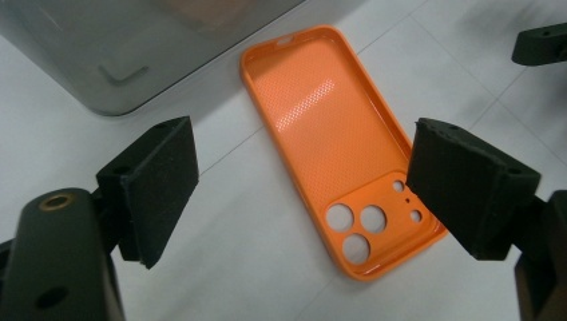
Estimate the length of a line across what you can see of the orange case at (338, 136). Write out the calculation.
True span: about 15.6 cm
Endpoints: (288, 35), (401, 262)
Span in pixels = sqrt((401 - 288)^2 + (262 - 35)^2) = 254 px
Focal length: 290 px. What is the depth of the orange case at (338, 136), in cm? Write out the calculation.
Depth = focal length * true span / span in pixels = 290 * 15.6 / 254 = 17.8 cm
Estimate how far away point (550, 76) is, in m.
0.229
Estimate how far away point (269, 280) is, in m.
0.157
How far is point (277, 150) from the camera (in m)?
0.177
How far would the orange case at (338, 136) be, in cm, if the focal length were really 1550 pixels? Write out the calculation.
Depth = focal length * true span / span in pixels = 1550 * 15.6 / 254 = 95.2 cm
